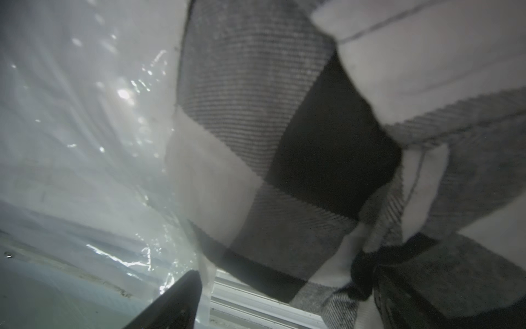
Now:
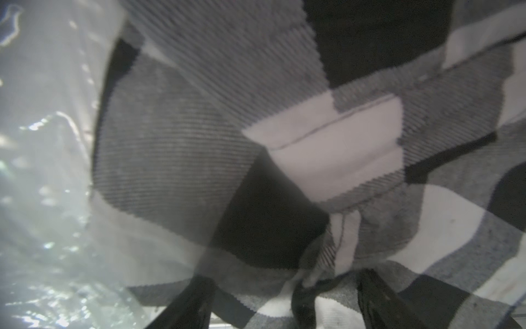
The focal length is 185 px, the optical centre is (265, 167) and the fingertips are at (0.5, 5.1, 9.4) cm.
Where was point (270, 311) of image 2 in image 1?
[322, 279]
